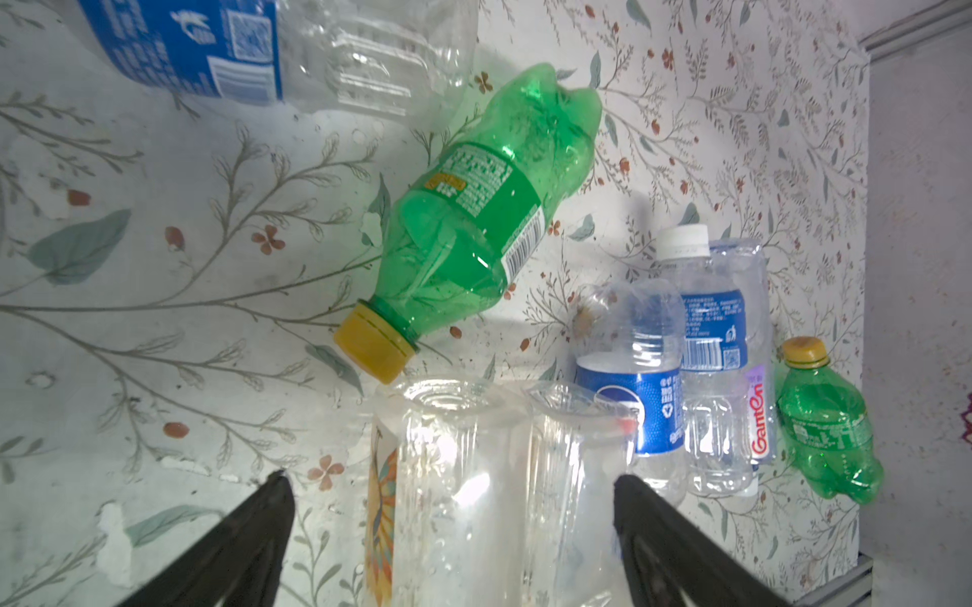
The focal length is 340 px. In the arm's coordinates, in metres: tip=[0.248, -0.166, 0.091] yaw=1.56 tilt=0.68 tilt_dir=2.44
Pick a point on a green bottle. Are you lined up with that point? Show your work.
Green bottle: at (471, 220)
Going straight down, the gripper lands at: (432, 461)
Offset right in the image ≈ 0.016 m
Offset up in the image ≈ 0.079 m
Image right, in the arm's axes = (cos(yaw), sin(yaw)) = (cos(1.56), sin(1.56)) = (0.011, 1.000)
Image up, in the arm's axes = (-sin(yaw), cos(yaw)) = (-1.000, 0.011)
Move = offset right × image right + offset up × image up = 0.016 × (0.011, 1.000) + 0.079 × (-1.000, 0.011) = (-0.079, 0.017) m
New position = tip + move = (0.248, -0.166) + (-0.079, 0.017) = (0.169, -0.149) m
Length of the move = √((-0.079)² + 0.017²) = 0.081 m
Lined up (within 0.02 m)? 0.081 ≥ 0.02, so no
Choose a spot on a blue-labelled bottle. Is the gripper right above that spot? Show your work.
Blue-labelled bottle: at (629, 319)
Going straight down, the gripper lands at: (432, 461)
Offset right in the image ≈ 0.129 m
Offset up in the image ≈ 0.043 m
Image right, in the arm's axes = (cos(yaw), sin(yaw)) = (cos(1.56), sin(1.56)) = (0.011, 1.000)
Image up, in the arm's axes = (-sin(yaw), cos(yaw)) = (-1.000, 0.011)
Move = offset right × image right + offset up × image up = 0.129 × (0.011, 1.000) + 0.043 × (-1.000, 0.011) = (-0.042, 0.129) m
New position = tip + move = (0.248, -0.166) + (-0.042, 0.129) = (0.206, -0.037) m
Length of the move = √((-0.042)² + 0.129²) = 0.136 m
Lined up (within 0.02 m)? 0.136 ≥ 0.02, so no
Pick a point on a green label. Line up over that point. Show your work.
Green label: at (477, 180)
Going straight down, the gripper lands at: (432, 461)
Offset right in the image ≈ 0.020 m
Offset up in the image ≈ 0.095 m
Image right, in the arm's axes = (cos(yaw), sin(yaw)) = (cos(1.56), sin(1.56)) = (0.011, 1.000)
Image up, in the arm's axes = (-sin(yaw), cos(yaw)) = (-1.000, 0.011)
Move = offset right × image right + offset up × image up = 0.020 × (0.011, 1.000) + 0.095 × (-1.000, 0.011) = (-0.095, 0.021) m
New position = tip + move = (0.248, -0.166) + (-0.095, 0.021) = (0.153, -0.145) m
Length of the move = √((-0.095)² + 0.021²) = 0.097 m
Lined up to begin with (within 0.02 m)? 0.097 ≥ 0.02, so no
